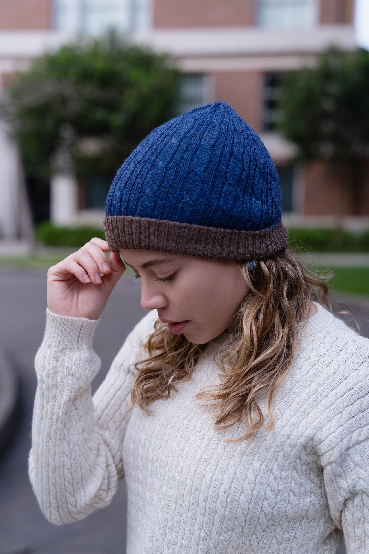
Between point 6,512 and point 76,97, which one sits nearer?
point 6,512

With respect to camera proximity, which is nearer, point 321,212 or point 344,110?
point 344,110

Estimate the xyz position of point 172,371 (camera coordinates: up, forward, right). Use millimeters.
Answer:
(-268, 1429, -33)

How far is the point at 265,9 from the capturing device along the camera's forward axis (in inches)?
685

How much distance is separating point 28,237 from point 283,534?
14991mm

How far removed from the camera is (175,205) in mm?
1152

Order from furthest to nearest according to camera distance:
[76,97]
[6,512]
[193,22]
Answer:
[193,22]
[76,97]
[6,512]

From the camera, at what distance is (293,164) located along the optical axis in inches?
662

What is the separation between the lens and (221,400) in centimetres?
124

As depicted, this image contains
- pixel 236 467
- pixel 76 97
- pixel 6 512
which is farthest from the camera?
pixel 76 97

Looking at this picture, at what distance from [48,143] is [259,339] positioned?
15.7m

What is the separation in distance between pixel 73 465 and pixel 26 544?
201cm

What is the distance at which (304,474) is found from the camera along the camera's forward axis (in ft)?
3.89

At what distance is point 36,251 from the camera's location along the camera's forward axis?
16239 mm

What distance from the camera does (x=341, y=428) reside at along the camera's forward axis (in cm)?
113

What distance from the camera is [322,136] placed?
15.4 m

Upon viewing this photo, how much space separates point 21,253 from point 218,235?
15696 millimetres

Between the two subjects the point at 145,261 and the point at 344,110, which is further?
the point at 344,110

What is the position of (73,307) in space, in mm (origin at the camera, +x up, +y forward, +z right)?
(-85, 1398, -305)

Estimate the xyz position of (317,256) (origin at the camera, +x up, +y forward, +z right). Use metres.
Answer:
(0.07, 1.80, 0.47)

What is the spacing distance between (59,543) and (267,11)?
1831 cm

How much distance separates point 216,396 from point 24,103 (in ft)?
28.7

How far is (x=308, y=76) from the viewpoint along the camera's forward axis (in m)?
15.1
